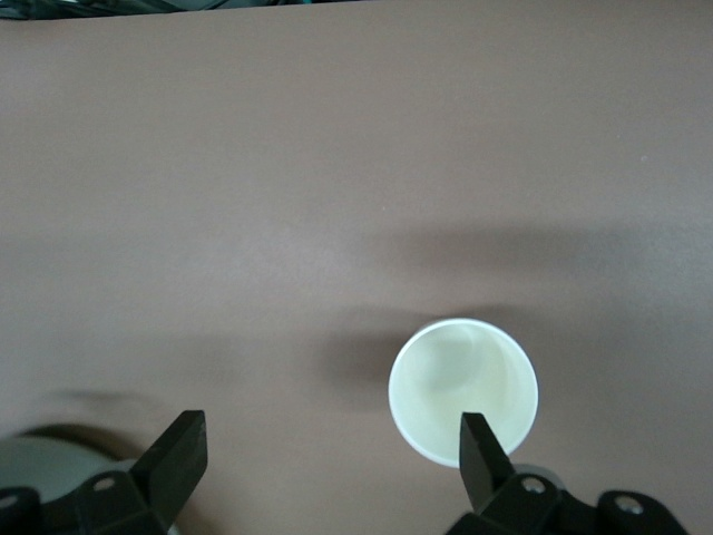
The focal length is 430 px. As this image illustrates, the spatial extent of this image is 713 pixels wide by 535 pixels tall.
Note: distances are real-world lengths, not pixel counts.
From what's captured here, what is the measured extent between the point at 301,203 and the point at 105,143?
0.526 feet

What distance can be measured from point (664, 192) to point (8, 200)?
1.586ft

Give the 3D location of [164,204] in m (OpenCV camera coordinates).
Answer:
(-0.147, -0.051, 0.324)

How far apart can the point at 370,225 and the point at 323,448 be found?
167mm

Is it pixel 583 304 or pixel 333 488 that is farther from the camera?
pixel 333 488

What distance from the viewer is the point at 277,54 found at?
31.1 centimetres

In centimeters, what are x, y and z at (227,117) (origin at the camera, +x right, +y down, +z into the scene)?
(-9.7, -11.4, 31.6)

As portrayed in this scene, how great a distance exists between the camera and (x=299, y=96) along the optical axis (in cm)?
31.0

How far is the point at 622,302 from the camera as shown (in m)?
0.292

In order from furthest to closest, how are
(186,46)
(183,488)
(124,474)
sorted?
(186,46)
(183,488)
(124,474)

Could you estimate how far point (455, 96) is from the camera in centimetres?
29.9

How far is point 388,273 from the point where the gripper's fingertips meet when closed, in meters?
0.159

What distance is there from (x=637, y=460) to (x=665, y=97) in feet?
0.809

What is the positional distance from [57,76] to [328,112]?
0.214m

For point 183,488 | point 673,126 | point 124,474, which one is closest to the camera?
point 124,474

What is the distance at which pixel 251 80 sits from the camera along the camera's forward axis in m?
0.313

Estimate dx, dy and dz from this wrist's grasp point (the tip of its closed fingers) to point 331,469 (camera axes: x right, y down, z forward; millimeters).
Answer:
(-11, 84, 153)

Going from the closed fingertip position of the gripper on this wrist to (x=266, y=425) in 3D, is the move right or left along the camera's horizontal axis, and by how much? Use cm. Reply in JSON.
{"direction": "left", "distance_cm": 5.9}

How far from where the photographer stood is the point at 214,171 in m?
0.319

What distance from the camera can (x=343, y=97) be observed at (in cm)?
30.7

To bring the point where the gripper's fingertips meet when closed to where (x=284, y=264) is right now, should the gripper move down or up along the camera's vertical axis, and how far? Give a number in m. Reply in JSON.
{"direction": "up", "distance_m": 0.068}

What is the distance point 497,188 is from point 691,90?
0.139 m

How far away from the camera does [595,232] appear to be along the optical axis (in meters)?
0.292

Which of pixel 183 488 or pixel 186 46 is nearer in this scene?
pixel 183 488

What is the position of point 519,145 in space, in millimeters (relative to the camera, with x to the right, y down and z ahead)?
(110, -87, 296)

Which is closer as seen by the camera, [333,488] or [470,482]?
[470,482]

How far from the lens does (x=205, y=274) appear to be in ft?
1.057
